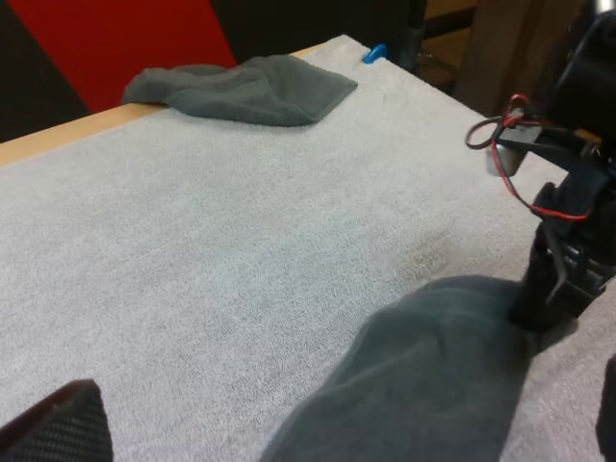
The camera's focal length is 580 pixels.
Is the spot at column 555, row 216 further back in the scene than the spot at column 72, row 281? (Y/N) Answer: N.
